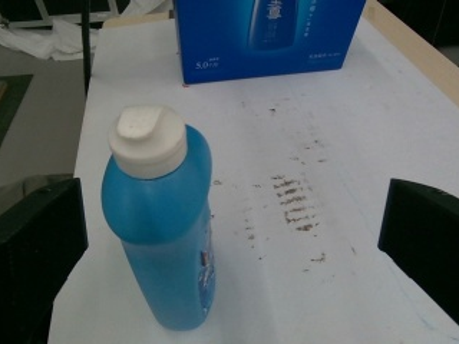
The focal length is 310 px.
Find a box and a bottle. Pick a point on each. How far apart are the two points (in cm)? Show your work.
Box: pixel (247, 39), depth ≈ 42.4 cm
Bottle: pixel (158, 174), depth ≈ 13.2 cm
Difference across the image ≈ 19.8 cm
Depth difference = 42.4 - 13.2 = 29.2 cm
Distance = √(difference across the image² + depth difference²) = √(19.8² + 29.2²) = 35.3 cm
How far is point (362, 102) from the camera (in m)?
0.428
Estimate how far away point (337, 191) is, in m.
0.334
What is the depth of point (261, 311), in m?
0.259
